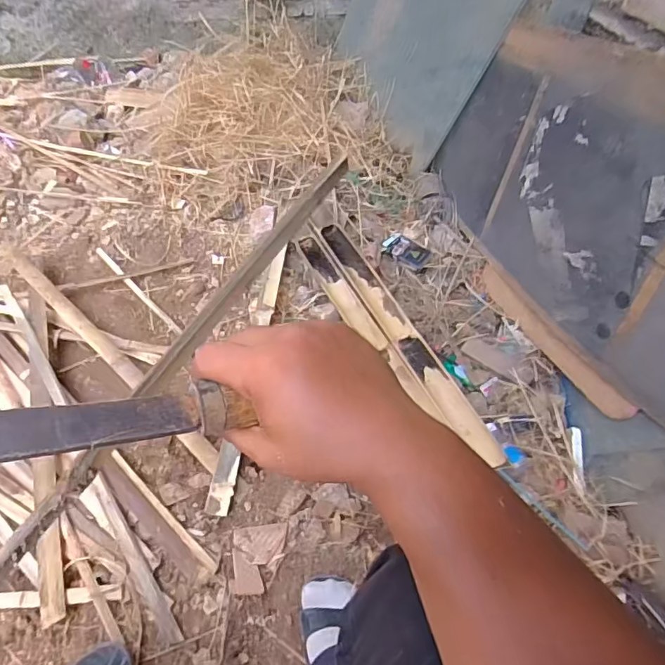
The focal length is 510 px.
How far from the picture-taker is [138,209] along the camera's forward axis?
1.301 metres

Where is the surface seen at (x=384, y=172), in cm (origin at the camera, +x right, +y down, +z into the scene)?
(13.8, -42.2, 134.3)

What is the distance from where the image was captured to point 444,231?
122.7cm

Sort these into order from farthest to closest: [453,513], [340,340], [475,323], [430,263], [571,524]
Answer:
[430,263] → [475,323] → [571,524] → [340,340] → [453,513]

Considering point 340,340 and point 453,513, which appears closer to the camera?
point 453,513

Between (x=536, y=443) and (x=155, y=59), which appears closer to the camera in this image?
(x=536, y=443)

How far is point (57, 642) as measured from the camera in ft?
2.348

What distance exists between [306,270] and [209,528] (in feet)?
1.945

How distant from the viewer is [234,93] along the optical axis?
1374 mm

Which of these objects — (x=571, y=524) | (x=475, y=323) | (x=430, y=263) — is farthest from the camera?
(x=430, y=263)

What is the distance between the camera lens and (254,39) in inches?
60.79

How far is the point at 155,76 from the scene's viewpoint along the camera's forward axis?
1783 millimetres

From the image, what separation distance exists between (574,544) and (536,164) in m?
0.681

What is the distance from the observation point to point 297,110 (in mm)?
1432

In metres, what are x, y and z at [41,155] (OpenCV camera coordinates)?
(-0.778, -0.473, 1.360)

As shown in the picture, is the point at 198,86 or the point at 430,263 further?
the point at 198,86

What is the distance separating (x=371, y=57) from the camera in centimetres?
158.3

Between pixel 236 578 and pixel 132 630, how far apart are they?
0.153 metres

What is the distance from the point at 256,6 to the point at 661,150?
1314 mm

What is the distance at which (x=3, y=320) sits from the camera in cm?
104.3

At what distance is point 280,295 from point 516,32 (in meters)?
0.771

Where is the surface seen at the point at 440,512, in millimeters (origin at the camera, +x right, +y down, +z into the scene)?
(55, 92, 261)

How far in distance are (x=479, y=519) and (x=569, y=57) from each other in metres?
0.951
